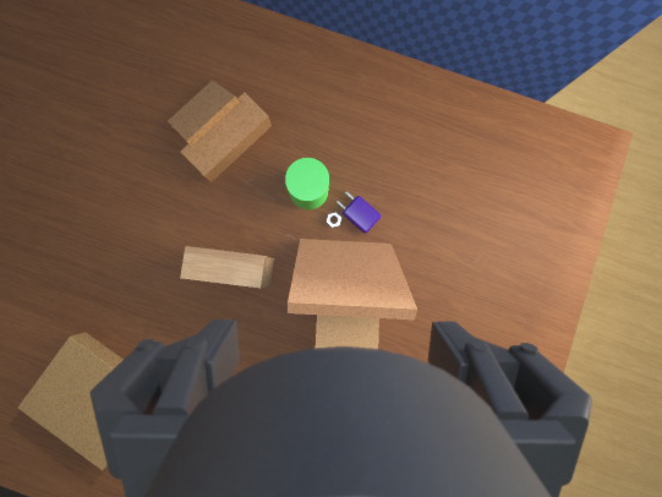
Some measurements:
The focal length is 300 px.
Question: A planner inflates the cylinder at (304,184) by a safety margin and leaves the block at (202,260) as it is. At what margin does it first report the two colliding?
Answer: 0.08 metres.

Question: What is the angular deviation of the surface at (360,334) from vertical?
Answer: 90 deg.

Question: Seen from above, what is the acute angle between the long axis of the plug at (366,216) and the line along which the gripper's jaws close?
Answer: 42 deg.

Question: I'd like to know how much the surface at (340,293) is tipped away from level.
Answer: 58 deg.

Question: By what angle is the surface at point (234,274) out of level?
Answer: 0 deg.

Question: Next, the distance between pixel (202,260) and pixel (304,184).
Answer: 0.16 metres.

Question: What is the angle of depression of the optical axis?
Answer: 85 deg.

